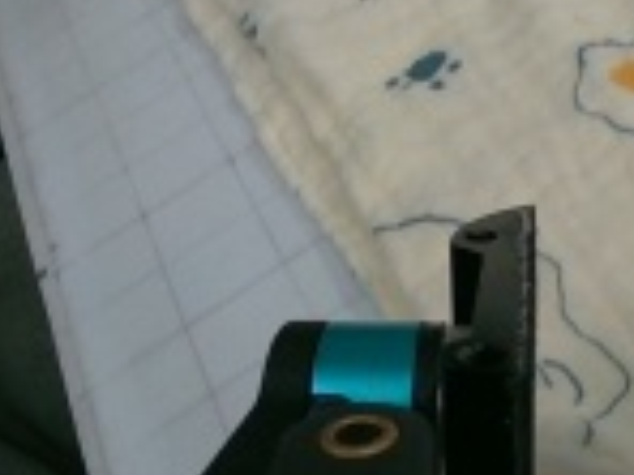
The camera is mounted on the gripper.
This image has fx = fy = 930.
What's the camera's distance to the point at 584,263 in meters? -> 0.158m.
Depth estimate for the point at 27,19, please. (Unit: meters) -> 0.314m.
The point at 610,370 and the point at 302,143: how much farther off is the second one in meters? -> 0.078m.
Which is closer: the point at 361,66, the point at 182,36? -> The point at 361,66.
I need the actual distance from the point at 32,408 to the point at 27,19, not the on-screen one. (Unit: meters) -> 0.127m.
